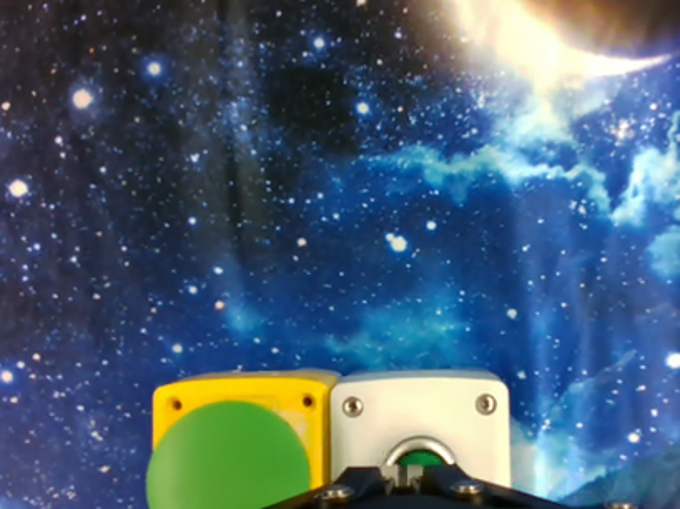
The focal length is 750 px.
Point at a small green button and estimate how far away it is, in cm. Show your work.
Location: (228, 461)
Opposite edges: (147, 479), (299, 442)
Apparent size = sqrt((299 - 147)**2 + (479 - 442)**2) = 156 px
Actual size ~ 5.8 cm
Depth = focal length * actual size / apparent size = 750 * 5.8 / 156 = 27.9 cm
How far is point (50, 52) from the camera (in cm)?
37.1
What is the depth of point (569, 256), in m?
0.363
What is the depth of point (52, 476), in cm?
36.4
